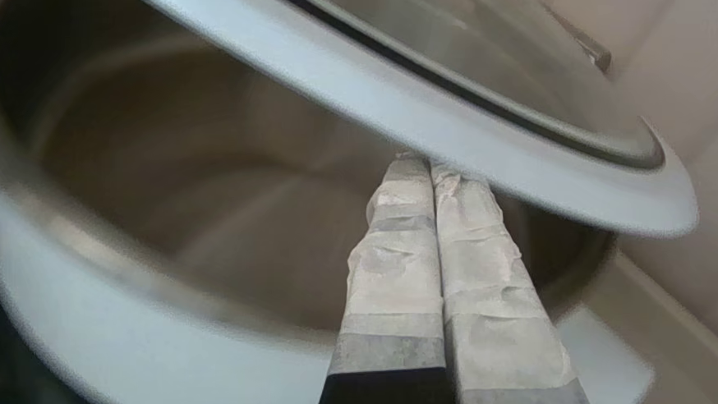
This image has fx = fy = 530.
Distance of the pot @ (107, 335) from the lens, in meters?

0.180 meters

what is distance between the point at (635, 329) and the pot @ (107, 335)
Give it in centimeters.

36.3 centimeters

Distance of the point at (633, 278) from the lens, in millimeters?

390 millimeters

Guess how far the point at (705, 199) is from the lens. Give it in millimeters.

347 millimeters

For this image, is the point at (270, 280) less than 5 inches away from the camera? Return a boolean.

false

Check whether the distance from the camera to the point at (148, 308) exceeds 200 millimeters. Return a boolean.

false

